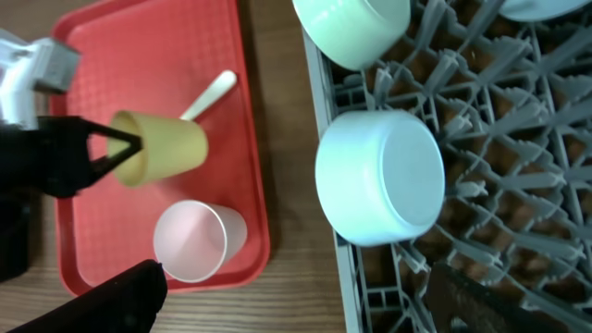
Along its own axes, the gripper should go toward the red tray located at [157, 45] by 189 mm left and 51 mm up.
The approach-axis offset between the TCP and the red tray is 369 mm.
